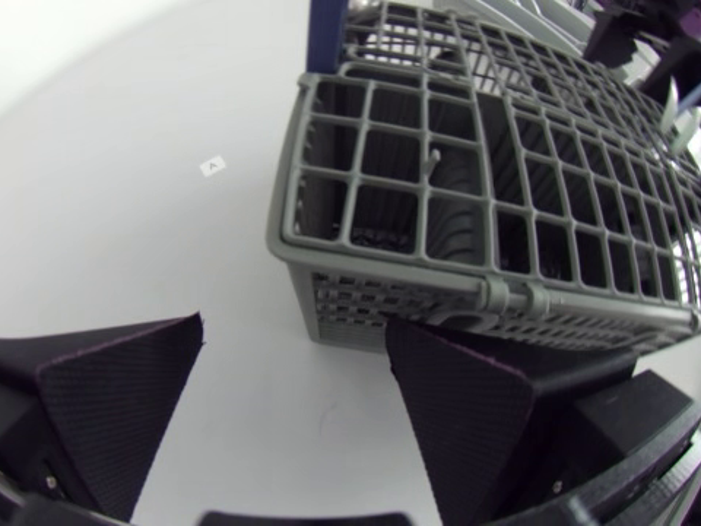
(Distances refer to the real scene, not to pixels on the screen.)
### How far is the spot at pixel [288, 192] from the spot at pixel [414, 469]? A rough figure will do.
16 cm

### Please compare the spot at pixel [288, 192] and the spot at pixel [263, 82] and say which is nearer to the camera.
the spot at pixel [288, 192]

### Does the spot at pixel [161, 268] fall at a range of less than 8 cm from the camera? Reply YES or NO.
NO

